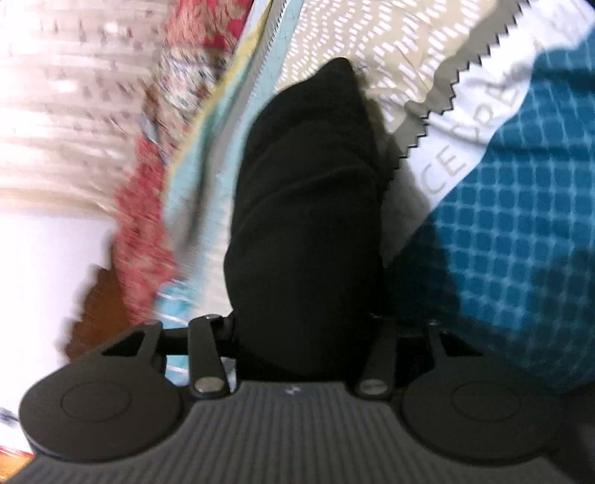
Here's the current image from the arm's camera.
1. What depth does the camera see the point at x=489, y=269 at? Reply in plain English.
Measured from the camera, the point at x=489, y=269 is 12.4 cm away.
2. I need to know which of the wooden headboard located at x=100, y=302 and the pants located at x=308, y=209 is farther from the camera. Reply in plain English.
From the camera's viewpoint, the farther of the wooden headboard located at x=100, y=302 and the pants located at x=308, y=209 is the wooden headboard.
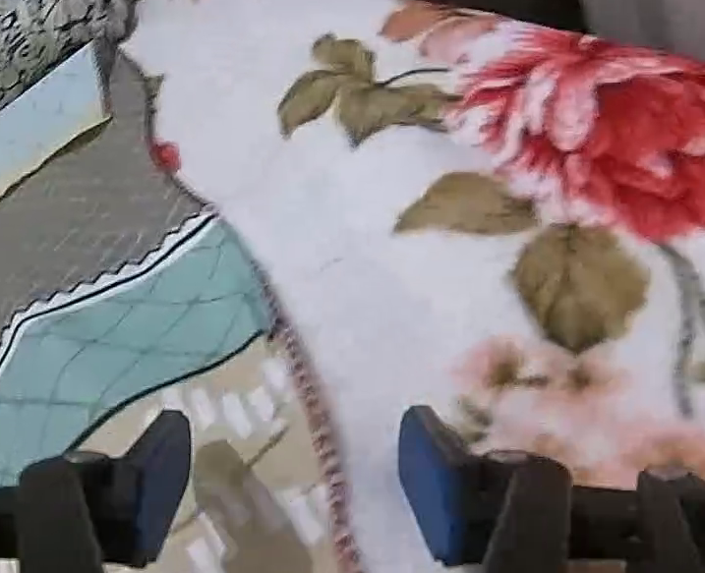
3. What depth does the camera see the bedsheet located at x=70, y=252 at? Reply in plain English.
Measured from the camera, the bedsheet located at x=70, y=252 is 28.7 cm away.
4. I need to know which of the point at x=571, y=134 and the point at x=187, y=147 is farther from the camera. Reply in plain English.
From the camera's viewpoint, the farther of the point at x=571, y=134 and the point at x=187, y=147 is the point at x=187, y=147.
